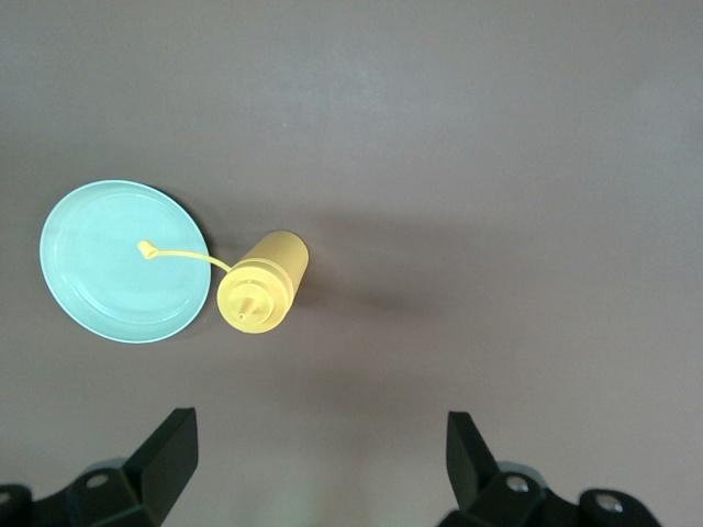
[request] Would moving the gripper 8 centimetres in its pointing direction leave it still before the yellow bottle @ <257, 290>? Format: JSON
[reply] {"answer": true}
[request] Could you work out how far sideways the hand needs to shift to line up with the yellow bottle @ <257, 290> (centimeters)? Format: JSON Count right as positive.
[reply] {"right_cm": -6.8}
